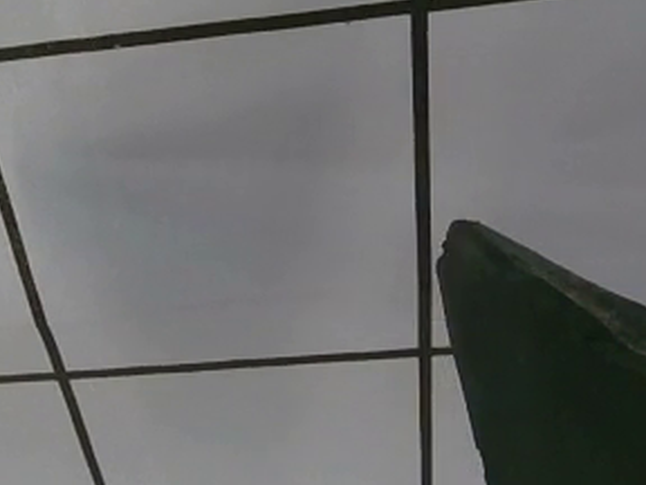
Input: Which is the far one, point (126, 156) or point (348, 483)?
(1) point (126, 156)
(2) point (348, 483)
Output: 2
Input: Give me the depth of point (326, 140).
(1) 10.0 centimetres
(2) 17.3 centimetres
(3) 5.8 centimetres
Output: 2
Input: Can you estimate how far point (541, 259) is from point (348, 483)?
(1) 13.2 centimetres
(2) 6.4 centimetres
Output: 1
